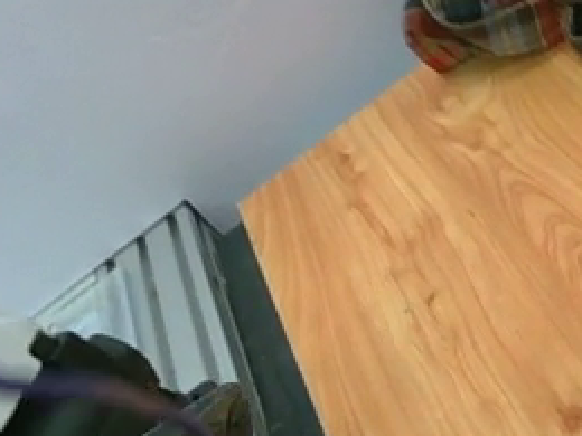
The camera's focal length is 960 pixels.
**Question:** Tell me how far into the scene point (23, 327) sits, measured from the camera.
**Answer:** approx. 0.428 metres

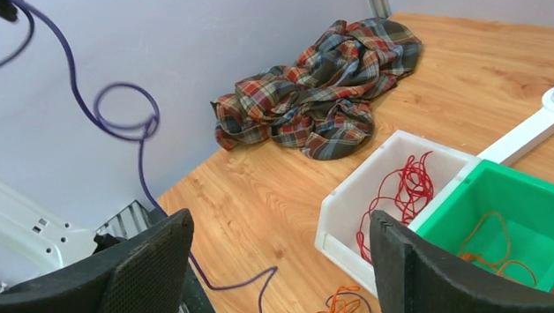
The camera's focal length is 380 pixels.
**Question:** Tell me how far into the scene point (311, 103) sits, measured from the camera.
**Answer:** approx. 0.660 metres

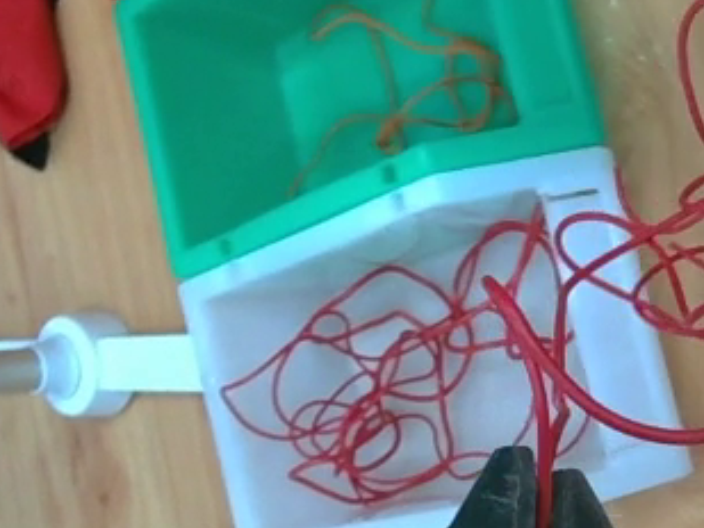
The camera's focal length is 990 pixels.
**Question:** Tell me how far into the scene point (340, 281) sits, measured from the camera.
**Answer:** approx. 0.436 metres

